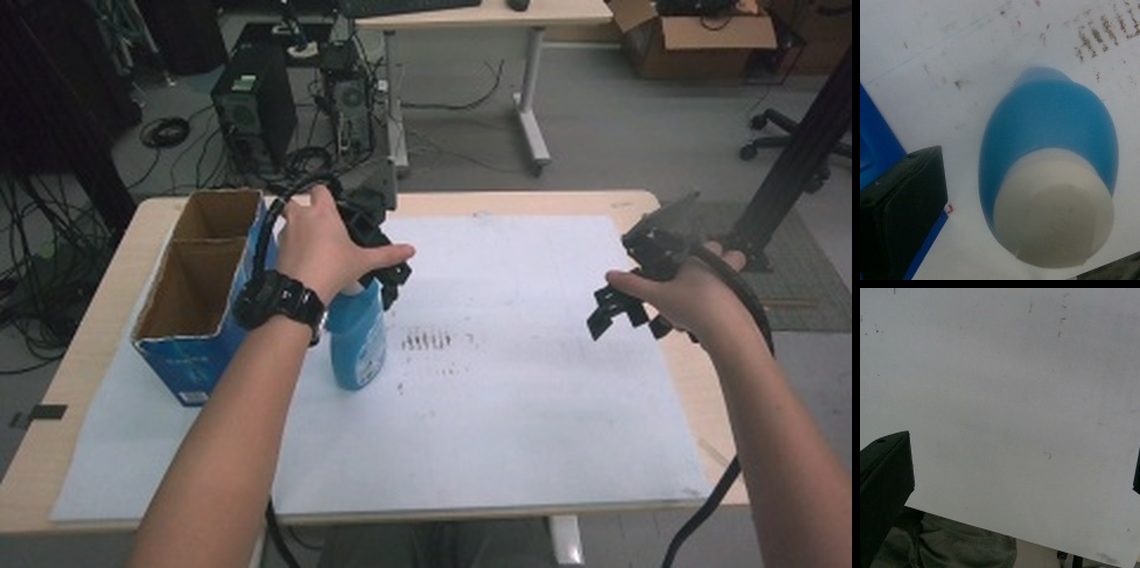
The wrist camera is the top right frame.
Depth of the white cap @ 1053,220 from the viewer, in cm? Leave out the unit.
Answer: 6.3
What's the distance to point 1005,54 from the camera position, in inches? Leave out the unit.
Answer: 9.2
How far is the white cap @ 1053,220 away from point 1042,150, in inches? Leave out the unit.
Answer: 0.9
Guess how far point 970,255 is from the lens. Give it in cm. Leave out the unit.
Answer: 30.2
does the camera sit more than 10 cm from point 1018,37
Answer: yes
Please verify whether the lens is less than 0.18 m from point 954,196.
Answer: no
